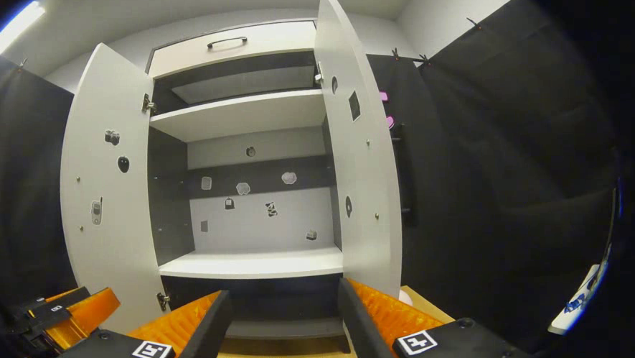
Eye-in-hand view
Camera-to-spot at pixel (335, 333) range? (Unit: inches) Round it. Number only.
20

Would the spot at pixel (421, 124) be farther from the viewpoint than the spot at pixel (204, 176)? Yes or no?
Yes.

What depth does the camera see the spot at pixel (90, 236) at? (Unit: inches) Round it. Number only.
9

